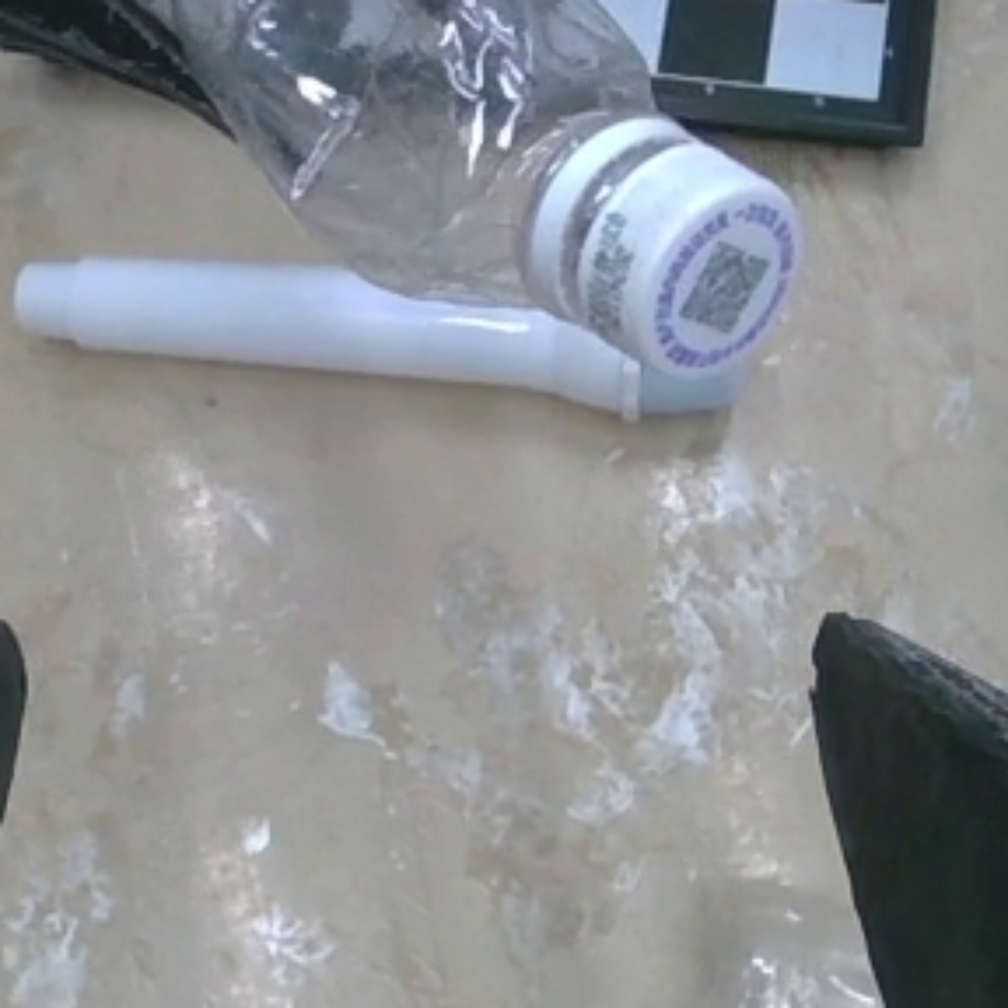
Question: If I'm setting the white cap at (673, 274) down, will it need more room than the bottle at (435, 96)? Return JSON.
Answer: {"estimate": "no"}

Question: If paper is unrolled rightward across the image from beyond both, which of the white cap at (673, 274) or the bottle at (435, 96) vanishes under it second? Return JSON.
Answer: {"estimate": "the white cap"}

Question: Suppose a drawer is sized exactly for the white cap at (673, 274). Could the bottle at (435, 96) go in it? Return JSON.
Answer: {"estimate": "no"}

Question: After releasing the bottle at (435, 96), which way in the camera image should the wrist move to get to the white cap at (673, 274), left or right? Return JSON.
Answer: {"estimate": "right"}

